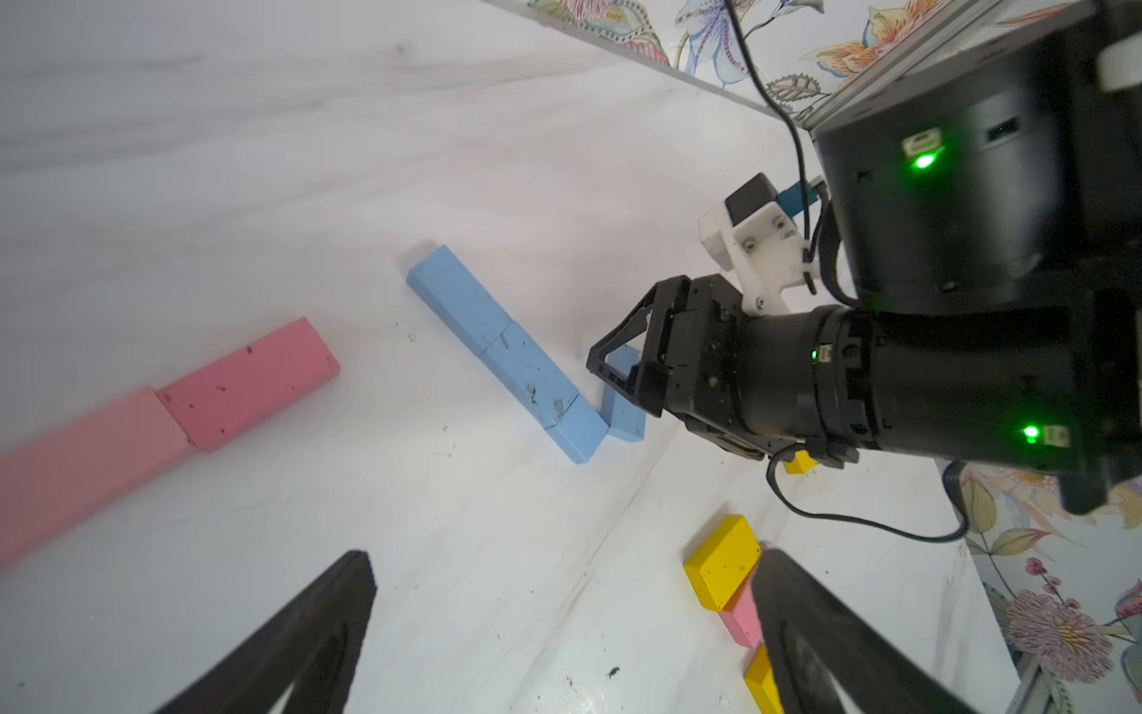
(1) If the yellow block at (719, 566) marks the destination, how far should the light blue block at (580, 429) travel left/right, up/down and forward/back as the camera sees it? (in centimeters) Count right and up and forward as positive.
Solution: 9.6, -9.2, 2.3
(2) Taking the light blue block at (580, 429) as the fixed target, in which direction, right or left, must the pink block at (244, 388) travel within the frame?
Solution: right
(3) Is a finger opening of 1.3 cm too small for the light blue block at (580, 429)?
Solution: yes
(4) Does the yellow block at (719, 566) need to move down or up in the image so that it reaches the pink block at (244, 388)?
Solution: up
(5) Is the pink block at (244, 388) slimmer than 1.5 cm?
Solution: no
